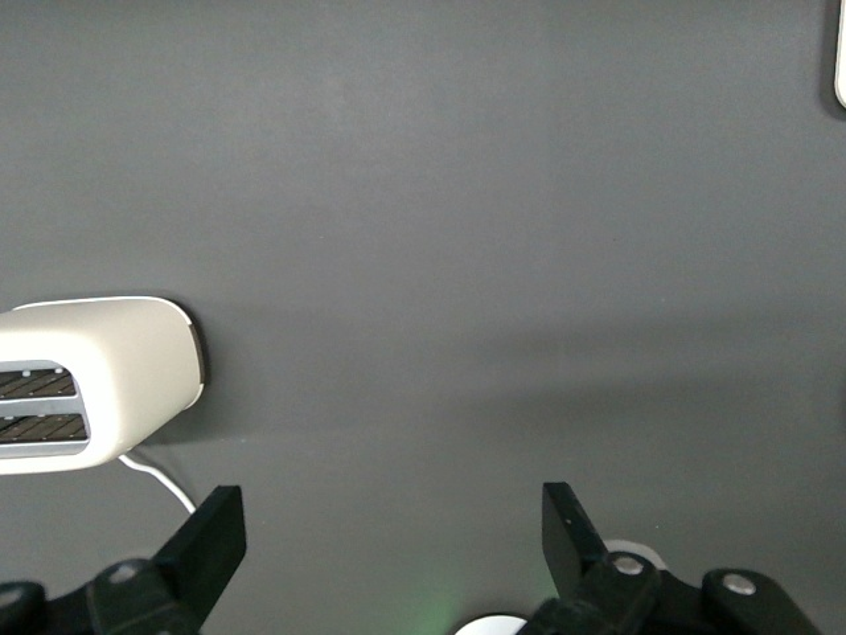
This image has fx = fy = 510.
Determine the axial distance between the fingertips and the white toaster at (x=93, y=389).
269 millimetres

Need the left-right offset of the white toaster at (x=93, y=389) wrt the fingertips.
276 millimetres to the left

